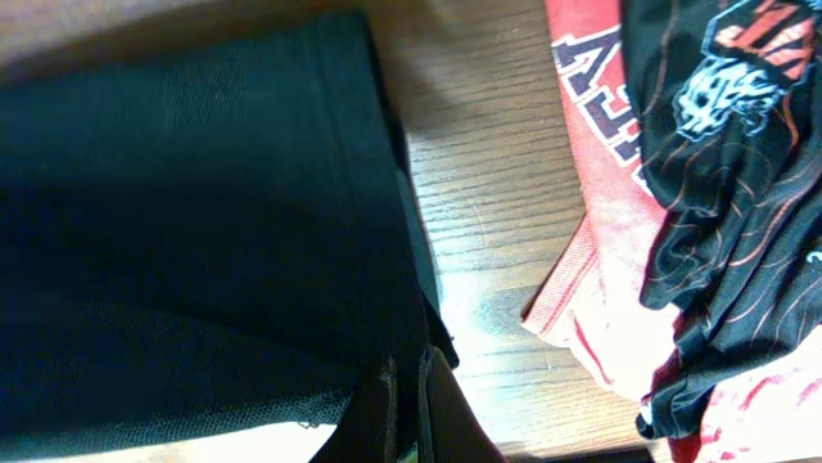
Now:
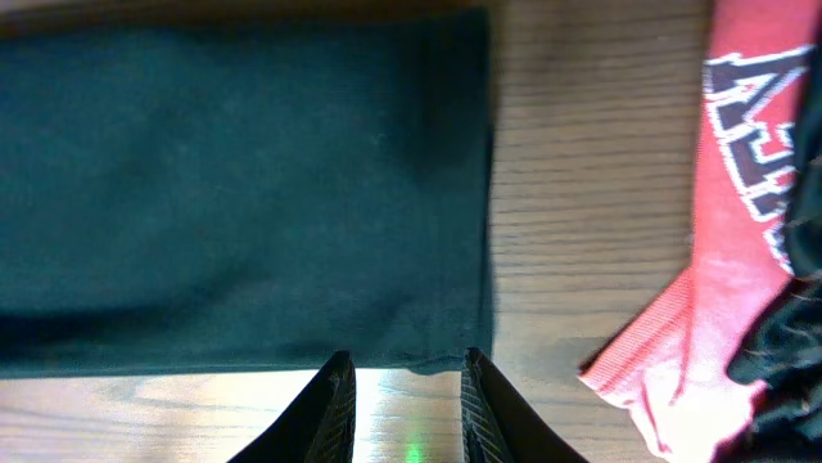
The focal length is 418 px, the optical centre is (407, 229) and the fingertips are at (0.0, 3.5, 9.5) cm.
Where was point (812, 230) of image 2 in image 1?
[662, 167]
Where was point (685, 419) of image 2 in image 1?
[619, 349]
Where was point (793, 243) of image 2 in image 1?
[651, 180]
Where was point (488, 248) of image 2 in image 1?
[418, 218]
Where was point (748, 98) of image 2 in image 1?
[588, 68]
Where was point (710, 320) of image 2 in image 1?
[613, 256]
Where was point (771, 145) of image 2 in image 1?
[616, 103]
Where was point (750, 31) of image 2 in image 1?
[574, 17]
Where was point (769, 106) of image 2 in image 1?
[605, 72]
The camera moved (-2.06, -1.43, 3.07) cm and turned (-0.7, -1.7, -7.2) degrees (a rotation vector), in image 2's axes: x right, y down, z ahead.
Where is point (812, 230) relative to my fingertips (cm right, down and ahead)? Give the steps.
In image 1: (662, 167)
Lens distortion: small
Without the rotation = (662, 167) rotated by (0.7, 1.7, 7.2) degrees = (686, 194)
Disparity in x = 686 - 812 = -126 px
Pixels from centre = 686 - 407 = 279 px
Depth = (focal length * move right - pixels from centre * move ahead) / disparity = (418 * (-2.06) - 279 * 3.07) / (-126) = (-861.08 - 856.53) / (-126) = -1717.61 / (-126) = 13.6 cm
Right of the camera = (x - centre x) * depth / focal length = (812 - 407) * 13.6 / 418 = 13.2 cm
Down from the camera = (y - centre y) * depth / focal length = (230 - 229) * 13.6 / 418 = 0.0 cm
Offset = (right, down, depth) - fingertips = (13.2, 0.0, 13.6) - (0.0, 3.5, 9.5) = (13.2, -3.5, 4.1) cm
Between the fingers? no
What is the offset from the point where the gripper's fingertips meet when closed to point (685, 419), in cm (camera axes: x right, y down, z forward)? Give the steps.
In image 1: (619, 349)
Lens distortion: small
Without the rotation = (619, 349) rotated by (0.7, 1.7, 7.2) degrees = (617, 372)
Disparity in x = 617 - 685 = -68 px
Pixels from centre = 617 - 407 = 210 px
Depth = (focal length * move right - pixels from centre * move ahead) / disparity = (418 * (-2.06) - 210 * 3.07) / (-68) = (-861.08 - 644.7) / (-68) = -1505.78 / (-68) = 22.1 cm
Right of the camera: about 14.9 cm
Down from the camera: about 10.2 cm
Offset = (right, down, depth) - fingertips = (14.9, 10.2, 22.1) - (0.0, 3.5, 9.5) = (14.9, 6.7, 12.6) cm
Between the fingers? no
